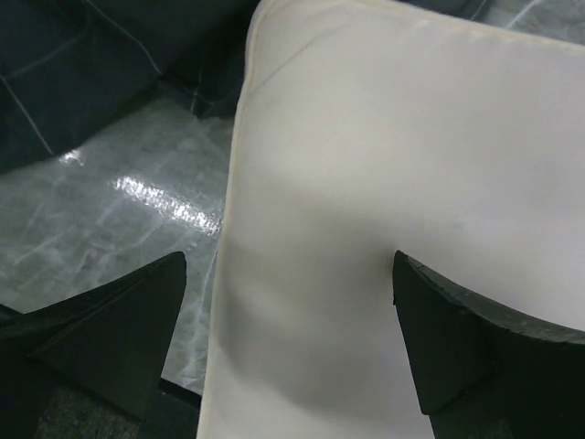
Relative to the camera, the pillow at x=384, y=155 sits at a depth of 16 cm.
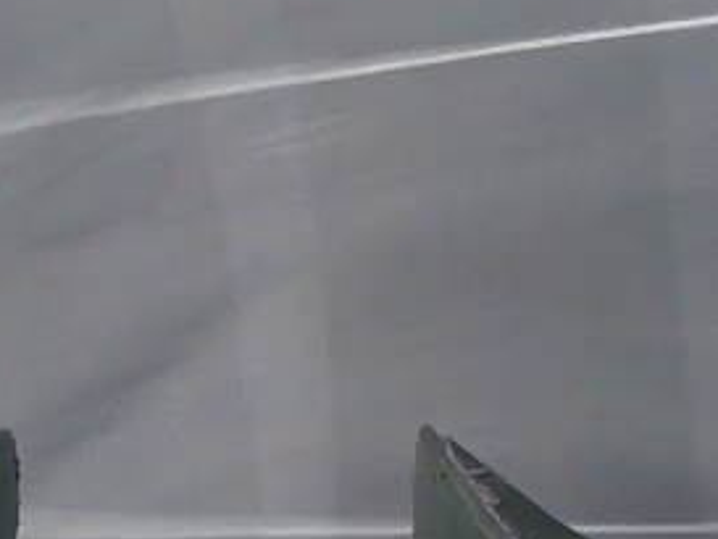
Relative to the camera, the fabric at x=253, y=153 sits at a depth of 22 cm.
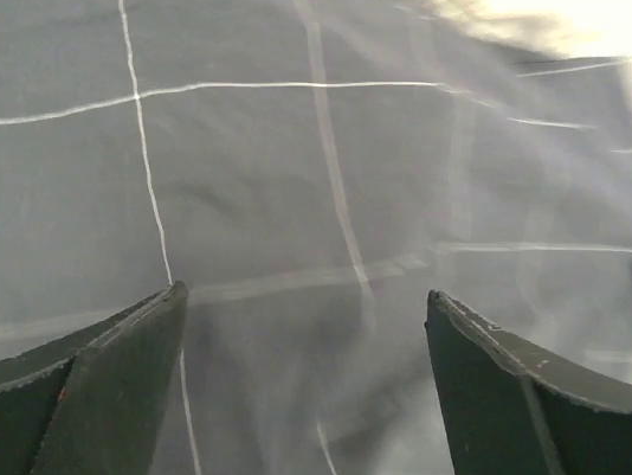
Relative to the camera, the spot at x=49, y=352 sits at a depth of 9 cm.
